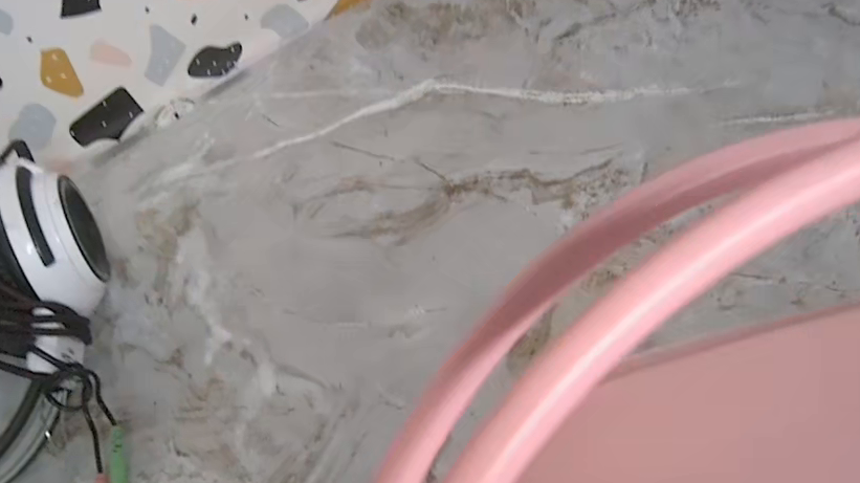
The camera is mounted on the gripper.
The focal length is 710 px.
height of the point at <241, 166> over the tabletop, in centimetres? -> 0.0
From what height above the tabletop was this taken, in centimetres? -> 35.8
